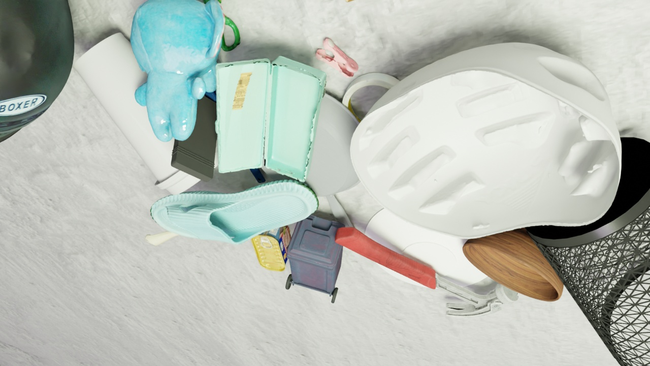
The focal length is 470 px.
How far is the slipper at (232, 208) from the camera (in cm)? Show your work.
Opposite edges: (153, 220), (317, 198)
Physical size across the line of sight ≈ 25.7 cm
Size in the image = √((317 - 153)² + (220 - 198)²) = 165 px
Distance from the camera = focal length · physical size / size in the image = 470 · 25.7 / 165 = 73.2 cm
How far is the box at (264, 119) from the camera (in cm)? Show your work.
Opposite edges: (281, 56), (281, 174)
Physical size across the line of sight ≈ 15.6 cm
Size in the image = 174 - 56 = 118 px
Distance from the camera = focal length · physical size / size in the image = 470 · 15.6 / 118 = 62.1 cm
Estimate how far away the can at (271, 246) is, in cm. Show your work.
Opposite edges: (281, 227), (281, 271)
Physical size across the line of sight ≈ 8.2 cm
Size in the image = 271 - 227 = 44 px
Distance from the camera = focal length · physical size / size in the image = 470 · 8.2 / 44 = 87.6 cm
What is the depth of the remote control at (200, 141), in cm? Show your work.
Opposite edges: (204, 96), (195, 177)
Physical size across the line of sight ≈ 11.2 cm
Size in the image = √((204 - 195)² + (177 - 96)²) = 81 px
Distance from the camera = focal length · physical size / size in the image = 470 · 11.2 / 81 = 65.0 cm
